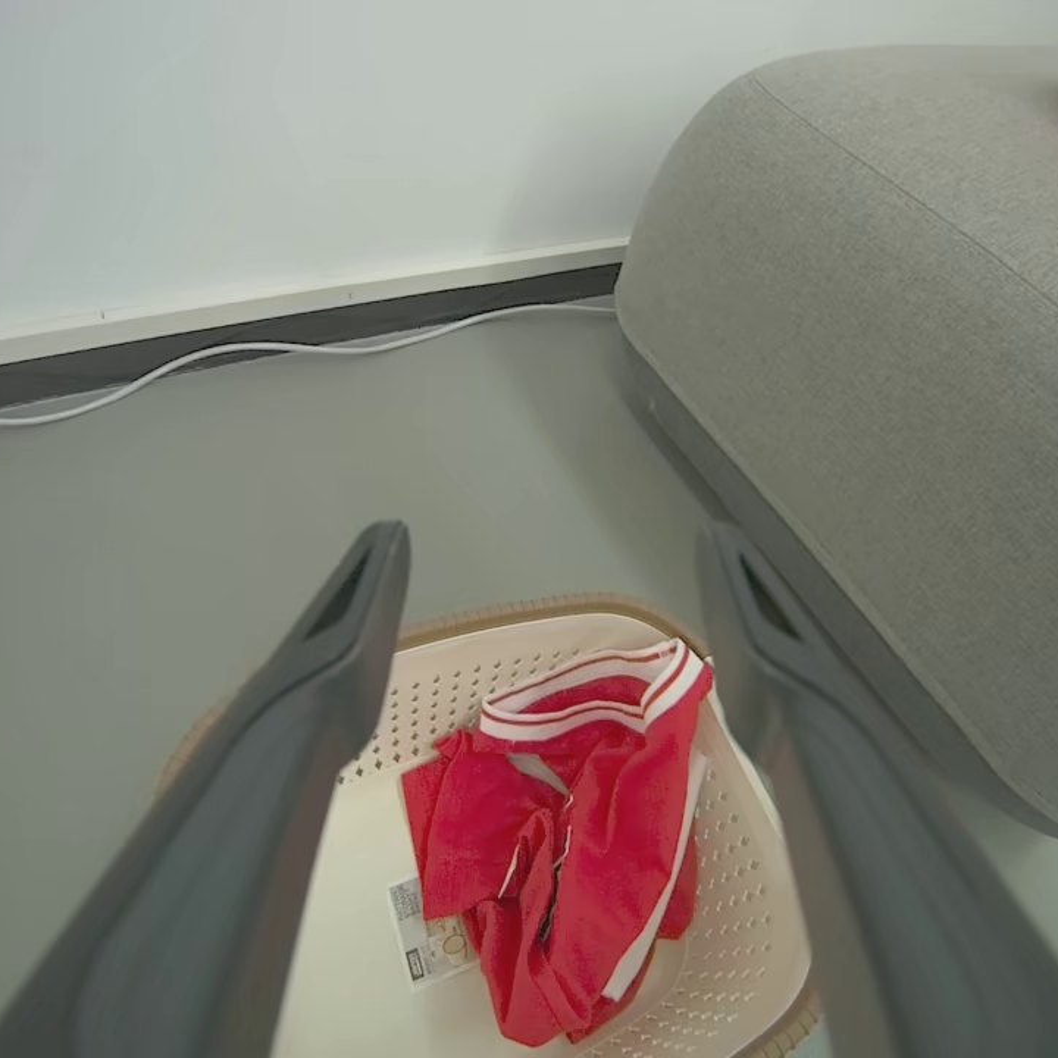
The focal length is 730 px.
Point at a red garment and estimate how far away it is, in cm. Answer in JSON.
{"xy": [557, 864], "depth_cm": 39.1}
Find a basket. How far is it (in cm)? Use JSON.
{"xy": [726, 997], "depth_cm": 36.2}
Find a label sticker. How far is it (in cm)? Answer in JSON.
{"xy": [432, 942], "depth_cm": 42.0}
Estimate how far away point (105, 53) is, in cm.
44.2
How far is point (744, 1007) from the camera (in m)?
0.340
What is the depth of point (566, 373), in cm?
74.9
